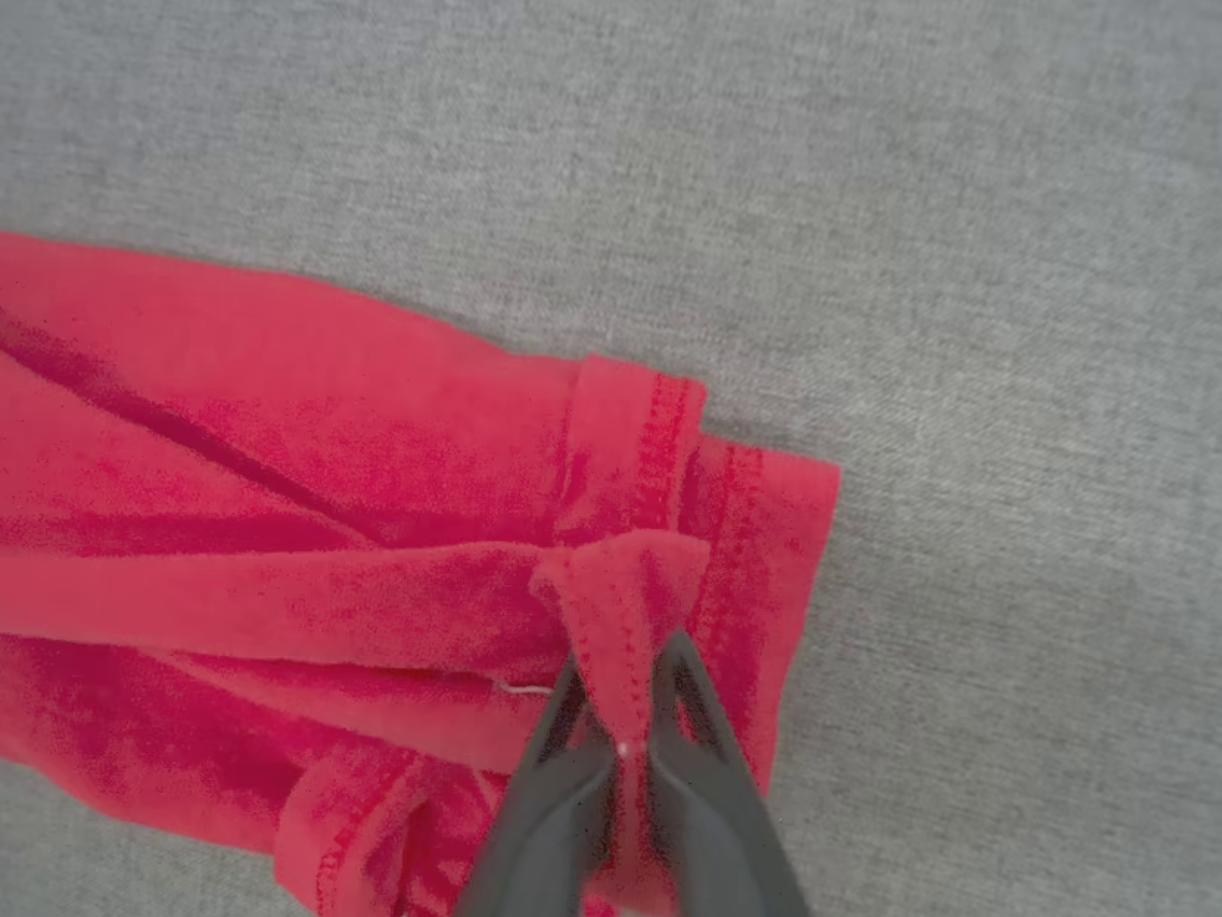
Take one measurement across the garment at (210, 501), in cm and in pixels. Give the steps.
True span ≈ 10.5 cm
Edges: (128, 820), (270, 274)
Span in pixels = √((270 - 128)² + (820 - 274)²) = 564 px
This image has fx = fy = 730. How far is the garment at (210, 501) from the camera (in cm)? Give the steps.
Depth = focal length × true span / span in pixels = 730 × 10.5 / 564 = 13.6 cm
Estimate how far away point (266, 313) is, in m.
0.133
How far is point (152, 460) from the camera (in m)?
0.128
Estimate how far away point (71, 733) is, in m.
0.136
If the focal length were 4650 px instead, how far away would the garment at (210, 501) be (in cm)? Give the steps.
Depth = focal length × true span / span in pixels = 4650 × 10.5 / 564 = 86.6 cm
